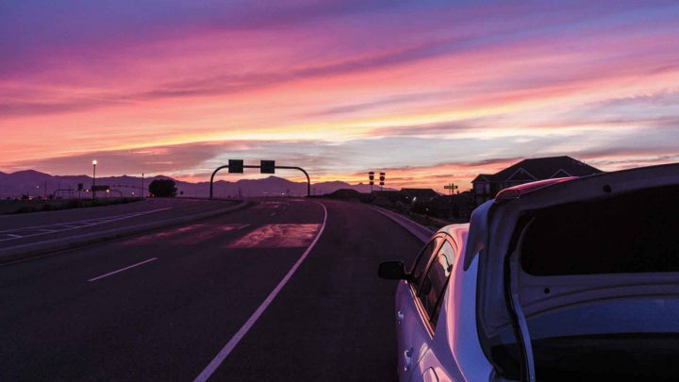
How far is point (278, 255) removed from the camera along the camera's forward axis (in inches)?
592

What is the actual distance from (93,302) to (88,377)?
3.83 meters

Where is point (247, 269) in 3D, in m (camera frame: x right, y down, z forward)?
(-2.25, 1.92, 12.34)

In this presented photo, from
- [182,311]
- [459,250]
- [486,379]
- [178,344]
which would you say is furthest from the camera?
[182,311]

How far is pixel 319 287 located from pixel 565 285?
778 cm

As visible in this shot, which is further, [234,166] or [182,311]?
[234,166]

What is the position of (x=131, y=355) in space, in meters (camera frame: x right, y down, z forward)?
(-2.42, 1.91, 5.86)

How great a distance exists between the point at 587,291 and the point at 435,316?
0.86m

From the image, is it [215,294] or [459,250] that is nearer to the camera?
[459,250]

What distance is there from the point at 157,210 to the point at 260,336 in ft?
108

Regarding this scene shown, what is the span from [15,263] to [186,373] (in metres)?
10.6

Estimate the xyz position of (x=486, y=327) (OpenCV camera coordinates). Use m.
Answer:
(0.71, 0.66, 2.43)

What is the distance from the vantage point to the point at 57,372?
534cm

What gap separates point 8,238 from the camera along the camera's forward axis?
1909 centimetres

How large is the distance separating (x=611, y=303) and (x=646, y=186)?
998 mm

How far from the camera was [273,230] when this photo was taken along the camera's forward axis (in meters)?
23.4

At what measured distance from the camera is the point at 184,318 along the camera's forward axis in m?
7.55

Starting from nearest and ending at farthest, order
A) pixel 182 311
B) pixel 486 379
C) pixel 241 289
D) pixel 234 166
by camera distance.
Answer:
pixel 486 379 < pixel 182 311 < pixel 241 289 < pixel 234 166

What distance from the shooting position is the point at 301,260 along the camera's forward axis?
13.9m

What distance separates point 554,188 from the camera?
7.16 ft

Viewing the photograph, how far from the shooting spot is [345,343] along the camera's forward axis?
637 cm

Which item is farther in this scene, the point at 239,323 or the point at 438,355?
the point at 239,323

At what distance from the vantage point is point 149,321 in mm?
7395
